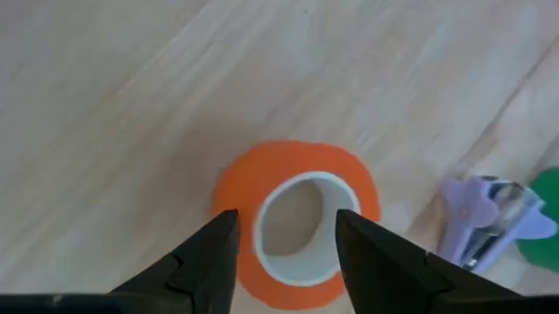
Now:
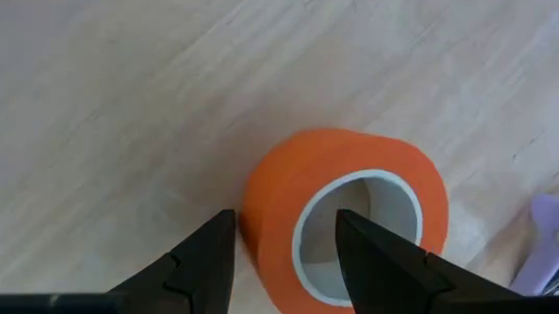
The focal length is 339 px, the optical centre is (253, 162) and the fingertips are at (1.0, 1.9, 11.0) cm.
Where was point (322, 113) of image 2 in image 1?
[252, 125]
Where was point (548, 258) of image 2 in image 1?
[459, 231]
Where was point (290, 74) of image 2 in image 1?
[220, 96]
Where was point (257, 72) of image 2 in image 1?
[192, 95]
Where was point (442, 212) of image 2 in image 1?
[374, 200]
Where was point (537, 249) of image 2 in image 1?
[452, 225]
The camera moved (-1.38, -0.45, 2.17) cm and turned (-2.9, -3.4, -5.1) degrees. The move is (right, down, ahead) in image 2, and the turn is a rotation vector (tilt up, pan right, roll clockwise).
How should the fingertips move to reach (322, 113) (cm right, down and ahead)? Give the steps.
Same point in image 1: (252, 125)
Lens distortion: small
Corrected for the turn = (252, 125) rotated by (2.9, 3.4, 5.1) degrees = (276, 108)
Disparity in x = 276 − 322 = -46 px
Pixels from centre = 276 − 253 = 23 px
Depth = (focal length × move right − pixels from centre × move ahead) / disparity = (339 × (-1.38) − 23 × 2.17) / (-46) = (-467.82 − 49.91) / (-46) = -517.73 / (-46) = 11.3 cm
Right of the camera = (x − centre x) × depth / focal length = (322 − 253) × 11.3 / 339 = 2.3 cm
Down from the camera = (y − centre y) × depth / focal length = (113 − 162) × 11.3 / 339 = -1.6 cm
Offset = (right, down, depth) − fingertips = (2.3, -1.6, 11.3) − (1.0, 1.9, 11.0) = (1.3, -3.5, 0.3) cm
Between the fingers? no
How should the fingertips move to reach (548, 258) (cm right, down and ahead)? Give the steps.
Same point in image 1: (459, 231)
Lens distortion: small
Corrected for the turn = (459, 231) rotated by (2.9, 3.4, 5.1) degrees = (479, 235)
Disparity in x = 479 − 548 = -69 px
Pixels from centre = 479 − 253 = 226 px
Depth = (focal length × move right − pixels from centre × move ahead) / disparity = (339 × (-1.38) − 226 × 2.17) / (-69) = (-467.82 − 490.42) / (-69) = -958.24 / (-69) = 13.9 cm
Right of the camera ≈ 12.3 cm
Down from the camera ≈ 4.0 cm
Offset = (right, down, depth) − fingertips = (12.3, 4.0, 13.9) − (1.0, 1.9, 11.0) = (11.3, 2.1, 2.9) cm
Between the fingers? no
